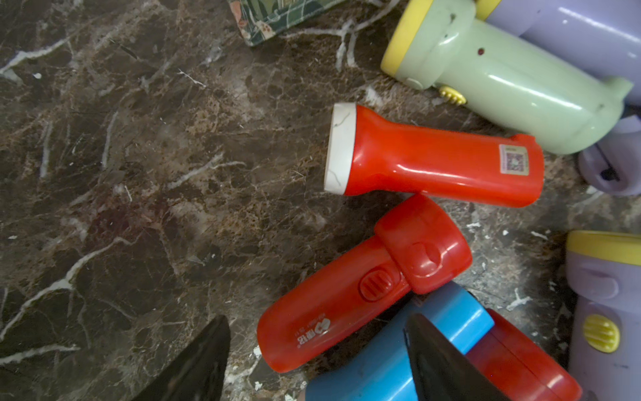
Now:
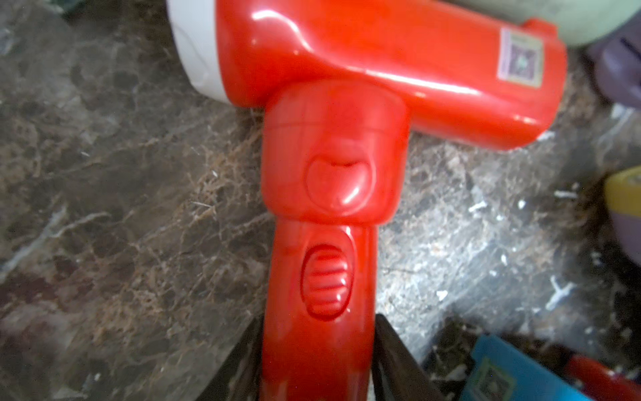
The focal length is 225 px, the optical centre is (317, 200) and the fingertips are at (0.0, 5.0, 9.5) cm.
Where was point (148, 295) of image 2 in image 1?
[254, 217]
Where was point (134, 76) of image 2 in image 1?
[280, 89]
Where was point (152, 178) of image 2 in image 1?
[274, 150]
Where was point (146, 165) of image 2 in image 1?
[273, 142]
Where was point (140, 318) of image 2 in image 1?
[245, 229]
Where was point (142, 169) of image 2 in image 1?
[270, 144]
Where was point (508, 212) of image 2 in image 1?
[494, 235]
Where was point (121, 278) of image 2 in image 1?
[241, 203]
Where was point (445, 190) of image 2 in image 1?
[454, 208]
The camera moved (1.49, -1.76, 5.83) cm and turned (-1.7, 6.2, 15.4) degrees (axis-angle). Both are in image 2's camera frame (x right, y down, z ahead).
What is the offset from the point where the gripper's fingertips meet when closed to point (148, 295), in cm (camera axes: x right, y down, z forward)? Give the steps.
Match in image 1: (254, 217)
Lens distortion: small
Corrected for the turn = (254, 217) rotated by (1.7, -6.2, -15.4) degrees = (234, 231)
Parallax in x = 234 - 148 = 86 px
Pixels from centre = 234 - 317 = -83 px
Depth = (focal length * move right - pixels from centre * move ahead) / parallax = (225 * 1.49 - (-83) * 5.83) / 86 = (335.25 - (-483.89)) / 86 = 819.14 / 86 = 9.5 cm
Right of the camera ~ -7.2 cm
Down from the camera ~ 3.8 cm
Offset = (right, down, depth) - fingertips = (-7.2, 3.8, 9.5) - (0.0, 5.0, 9.5) = (-7.2, -1.2, 0.0) cm
Between the fingers? no
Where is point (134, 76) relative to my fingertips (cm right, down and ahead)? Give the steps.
Match in image 1: (280, 89)
Lens distortion: small
Corrected for the turn = (280, 89) rotated by (1.7, -6.2, -15.4) degrees = (223, 95)
Parallax in x = 223 - 134 = 89 px
Pixels from centre = 223 - 317 = -94 px
Depth = (focal length * move right - pixels from centre * move ahead) / parallax = (225 * 1.49 - (-94) * 5.83) / 89 = (335.25 - (-548.02)) / 89 = 883.27 / 89 = 9.9 cm
Right of the camera ~ -8.1 cm
Down from the camera ~ -5.2 cm
Offset = (right, down, depth) - fingertips = (-8.1, -5.2, 9.9) - (0.0, 5.0, 9.5) = (-8.1, -10.2, 0.4) cm
Between the fingers? no
